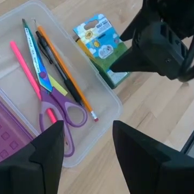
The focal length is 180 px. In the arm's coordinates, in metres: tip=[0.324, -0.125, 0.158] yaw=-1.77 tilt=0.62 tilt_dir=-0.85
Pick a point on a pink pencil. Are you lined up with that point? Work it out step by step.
Pink pencil: at (25, 68)
Where the gripper would land if lowered vertically: (37, 125)
Offset right in the image ≈ -0.021 m
Offset up in the image ≈ 0.083 m
Image right, in the arm's axes = (cos(yaw), sin(yaw)) = (cos(-1.77), sin(-1.77)) = (-0.198, -0.980)
Image up, in the arm's axes = (-sin(yaw), cos(yaw)) = (0.980, -0.198)
Move = offset right · image right + offset up · image up = -0.021 · (-0.198, -0.980) + 0.083 · (0.980, -0.198) = (0.085, 0.004) m
Target = tip + move = (0.324, -0.125) + (0.085, 0.004) = (0.409, -0.121) m
Length of the move = √(0.085² + 0.004²) = 0.085 m
Lined up (within 0.02 m)? 0.085 ≥ 0.02, so no
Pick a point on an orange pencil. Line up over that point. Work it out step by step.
Orange pencil: at (71, 76)
Where the gripper would land if lowered vertically: (37, 125)
Offset right in the image ≈ 0.051 m
Offset up in the image ≈ 0.077 m
Image right, in the arm's axes = (cos(yaw), sin(yaw)) = (cos(-1.77), sin(-1.77)) = (-0.198, -0.980)
Image up, in the arm's axes = (-sin(yaw), cos(yaw)) = (0.980, -0.198)
Move = offset right · image right + offset up · image up = 0.051 · (-0.198, -0.980) + 0.077 · (0.980, -0.198) = (0.065, -0.065) m
Target = tip + move = (0.324, -0.125) + (0.065, -0.065) = (0.389, -0.190) m
Length of the move = √(0.065² + (-0.065)²) = 0.092 m
Already lined up (within 0.02 m)? 0.092 ≥ 0.02, so no
